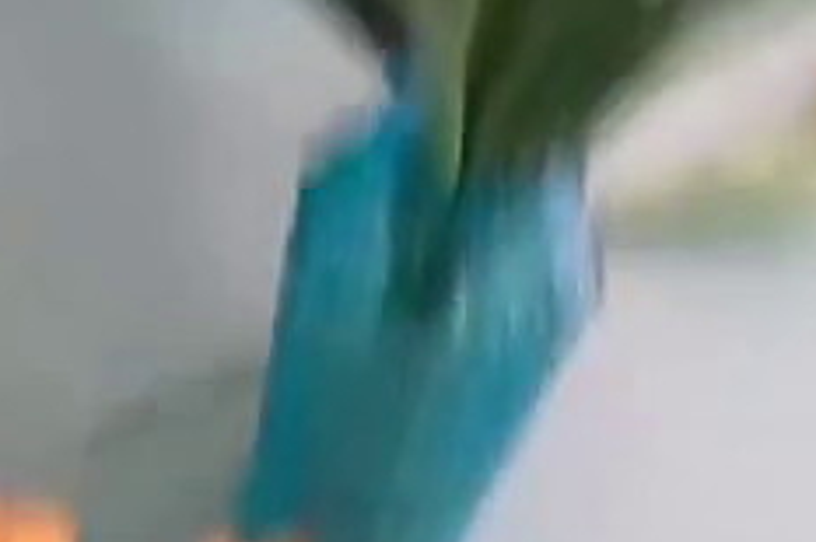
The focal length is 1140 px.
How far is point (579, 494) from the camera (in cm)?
30.3
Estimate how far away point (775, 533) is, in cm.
30.6
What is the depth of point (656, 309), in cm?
34.1
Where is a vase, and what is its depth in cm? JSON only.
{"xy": [439, 281], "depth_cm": 19.1}
